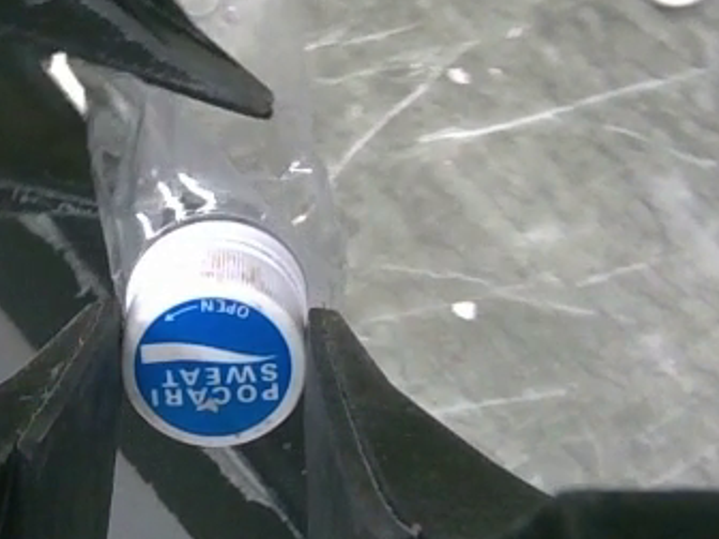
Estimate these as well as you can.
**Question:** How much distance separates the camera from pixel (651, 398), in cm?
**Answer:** Approximately 43.7 cm.

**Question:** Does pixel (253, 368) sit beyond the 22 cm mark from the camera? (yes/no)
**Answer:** No

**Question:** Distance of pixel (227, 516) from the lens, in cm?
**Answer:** Pixel (227, 516) sits about 48.6 cm away.

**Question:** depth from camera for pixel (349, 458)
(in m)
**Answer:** I'd say 0.086 m.

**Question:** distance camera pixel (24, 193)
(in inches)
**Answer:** Estimated at 8.5 in.

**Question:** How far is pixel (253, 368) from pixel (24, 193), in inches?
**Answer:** I get 4.2 in.

